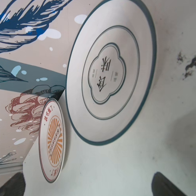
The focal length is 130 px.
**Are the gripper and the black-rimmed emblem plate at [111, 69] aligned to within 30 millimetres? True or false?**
false

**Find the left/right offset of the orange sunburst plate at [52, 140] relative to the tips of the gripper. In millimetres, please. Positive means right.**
-86

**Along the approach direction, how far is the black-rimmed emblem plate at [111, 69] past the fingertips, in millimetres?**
112

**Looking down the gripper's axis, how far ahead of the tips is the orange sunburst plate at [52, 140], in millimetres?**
194

